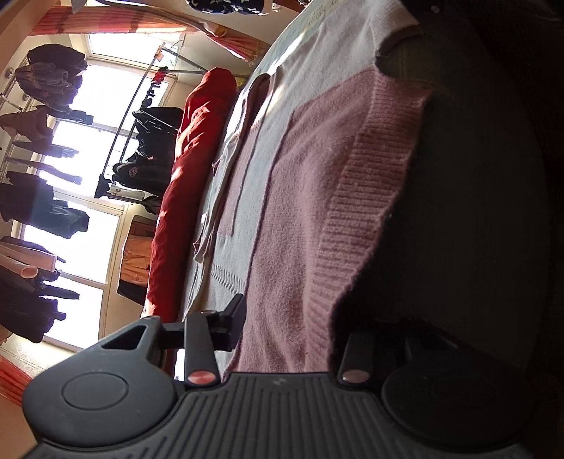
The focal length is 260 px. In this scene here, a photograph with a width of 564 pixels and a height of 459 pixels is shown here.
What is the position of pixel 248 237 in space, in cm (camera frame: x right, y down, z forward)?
(-3.2, -0.1, 27.5)

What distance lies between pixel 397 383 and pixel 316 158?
15.9 cm

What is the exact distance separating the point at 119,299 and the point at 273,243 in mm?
2585

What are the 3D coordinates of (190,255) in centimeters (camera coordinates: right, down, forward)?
(-27.7, 5.5, 79.0)

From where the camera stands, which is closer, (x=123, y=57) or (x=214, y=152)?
(x=214, y=152)

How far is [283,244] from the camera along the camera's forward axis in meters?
0.202

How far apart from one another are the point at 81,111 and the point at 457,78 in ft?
8.484

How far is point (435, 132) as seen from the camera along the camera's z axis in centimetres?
11.3

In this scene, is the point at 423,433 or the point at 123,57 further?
the point at 123,57

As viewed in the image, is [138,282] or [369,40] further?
[138,282]

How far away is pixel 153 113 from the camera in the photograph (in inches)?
62.60

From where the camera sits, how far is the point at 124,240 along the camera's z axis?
224.2 cm

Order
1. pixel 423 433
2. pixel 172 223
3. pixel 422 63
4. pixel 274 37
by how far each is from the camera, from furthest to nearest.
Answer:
pixel 274 37 → pixel 172 223 → pixel 422 63 → pixel 423 433

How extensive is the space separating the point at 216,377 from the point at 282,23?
1989mm

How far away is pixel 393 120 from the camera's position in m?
0.131

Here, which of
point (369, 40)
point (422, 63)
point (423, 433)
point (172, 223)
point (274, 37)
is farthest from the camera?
point (274, 37)

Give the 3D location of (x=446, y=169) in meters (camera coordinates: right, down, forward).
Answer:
(0.083, -0.034, 0.107)

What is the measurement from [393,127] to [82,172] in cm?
279.3

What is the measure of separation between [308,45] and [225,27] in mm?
1835

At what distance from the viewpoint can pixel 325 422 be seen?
43 mm

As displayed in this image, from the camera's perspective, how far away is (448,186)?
0.106 m

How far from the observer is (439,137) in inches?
4.40

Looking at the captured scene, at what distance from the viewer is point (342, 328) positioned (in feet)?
0.330
